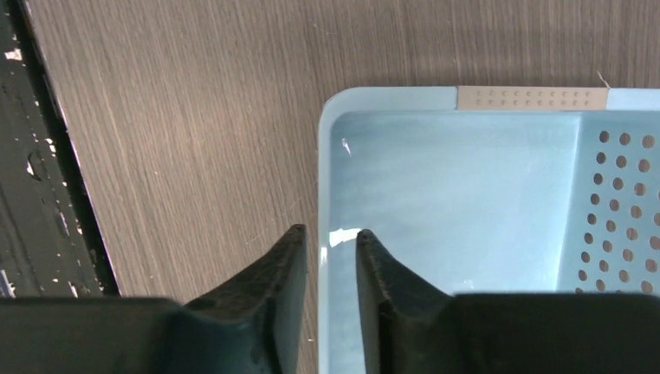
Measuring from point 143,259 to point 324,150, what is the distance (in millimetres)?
173

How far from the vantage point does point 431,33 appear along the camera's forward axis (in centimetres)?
24.7

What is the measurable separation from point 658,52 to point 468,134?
0.151 metres

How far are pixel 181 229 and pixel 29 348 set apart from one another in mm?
245

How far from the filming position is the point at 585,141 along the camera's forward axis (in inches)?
10.62

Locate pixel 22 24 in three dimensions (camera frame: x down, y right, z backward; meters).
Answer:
(-0.096, -0.183, -0.225)

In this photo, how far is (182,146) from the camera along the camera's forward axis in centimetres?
25.0

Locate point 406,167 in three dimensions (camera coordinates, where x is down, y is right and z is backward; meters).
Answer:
(-0.014, 0.055, -0.267)

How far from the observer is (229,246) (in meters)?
0.270

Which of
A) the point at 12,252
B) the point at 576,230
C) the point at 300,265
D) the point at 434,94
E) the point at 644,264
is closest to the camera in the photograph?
the point at 300,265

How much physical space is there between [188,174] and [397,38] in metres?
0.167

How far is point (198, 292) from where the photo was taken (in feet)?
0.904

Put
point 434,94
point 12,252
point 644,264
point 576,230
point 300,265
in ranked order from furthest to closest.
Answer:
1. point 576,230
2. point 12,252
3. point 644,264
4. point 434,94
5. point 300,265

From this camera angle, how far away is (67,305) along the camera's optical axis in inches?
1.35

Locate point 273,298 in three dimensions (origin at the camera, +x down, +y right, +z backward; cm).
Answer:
(2.3, -1.2, -7.8)

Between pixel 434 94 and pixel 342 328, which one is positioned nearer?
pixel 434 94

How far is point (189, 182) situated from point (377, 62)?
150 millimetres

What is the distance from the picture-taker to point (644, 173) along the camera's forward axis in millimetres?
226

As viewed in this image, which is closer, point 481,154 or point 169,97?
point 169,97

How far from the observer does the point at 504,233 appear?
0.286 metres

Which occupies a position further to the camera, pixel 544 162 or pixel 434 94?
pixel 544 162

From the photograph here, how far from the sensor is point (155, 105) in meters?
0.243

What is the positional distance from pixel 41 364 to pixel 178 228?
0.246 m
